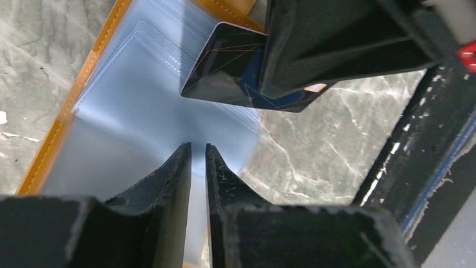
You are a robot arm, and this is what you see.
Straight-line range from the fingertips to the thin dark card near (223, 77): 0.039 m.
